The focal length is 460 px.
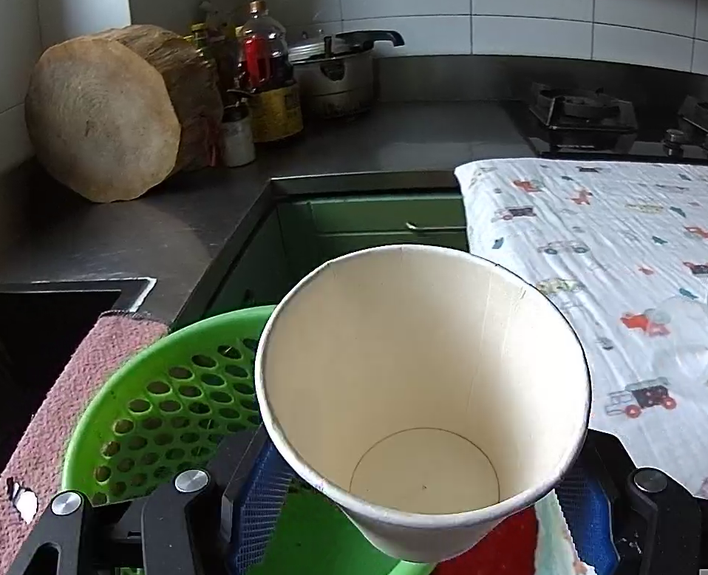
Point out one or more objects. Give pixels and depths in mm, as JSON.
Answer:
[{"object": "green basket", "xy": [160, 411], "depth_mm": 348}, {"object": "paper cup", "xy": [422, 418], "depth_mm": 141}, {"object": "counter", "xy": [640, 241], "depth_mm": 414}]

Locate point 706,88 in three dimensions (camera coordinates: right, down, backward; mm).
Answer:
(997, -582, -928)

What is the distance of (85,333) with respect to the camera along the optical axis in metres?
0.517

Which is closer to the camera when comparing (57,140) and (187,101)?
(187,101)

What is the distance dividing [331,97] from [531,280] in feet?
2.333

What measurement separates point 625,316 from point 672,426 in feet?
0.382

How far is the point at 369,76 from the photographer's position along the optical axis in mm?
972

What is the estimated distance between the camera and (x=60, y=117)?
65.1 centimetres

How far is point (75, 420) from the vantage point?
1.038 ft

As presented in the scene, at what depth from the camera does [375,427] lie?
13.9 centimetres

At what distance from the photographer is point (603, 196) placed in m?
0.511

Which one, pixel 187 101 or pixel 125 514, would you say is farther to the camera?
pixel 187 101

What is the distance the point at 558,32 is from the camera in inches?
37.62

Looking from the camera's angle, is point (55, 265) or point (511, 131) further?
point (511, 131)

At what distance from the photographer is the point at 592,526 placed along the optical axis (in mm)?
69

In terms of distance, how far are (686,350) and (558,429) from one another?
0.283 metres

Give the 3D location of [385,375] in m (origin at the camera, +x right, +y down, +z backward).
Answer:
(0.009, 0.025, -0.130)

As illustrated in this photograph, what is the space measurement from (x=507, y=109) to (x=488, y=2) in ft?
0.966
